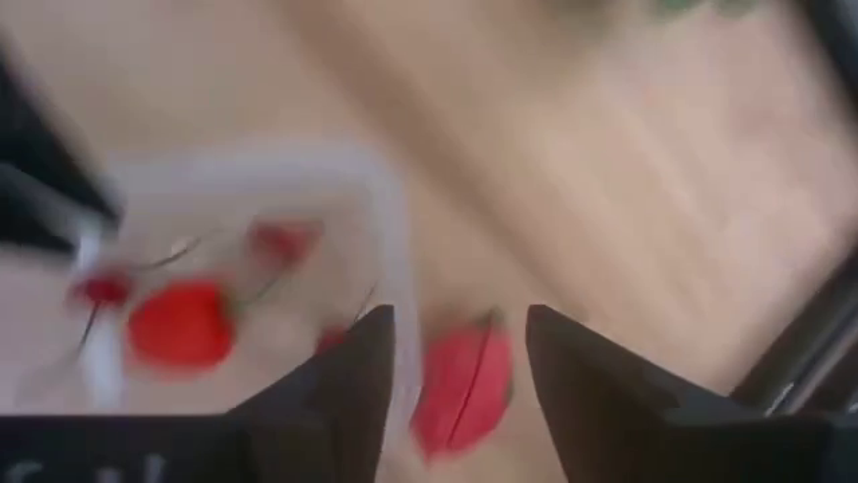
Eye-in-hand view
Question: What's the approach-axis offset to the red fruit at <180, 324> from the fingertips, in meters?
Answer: 0.06

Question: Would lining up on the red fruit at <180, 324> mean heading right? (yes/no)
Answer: No

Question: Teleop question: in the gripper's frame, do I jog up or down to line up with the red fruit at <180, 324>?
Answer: down

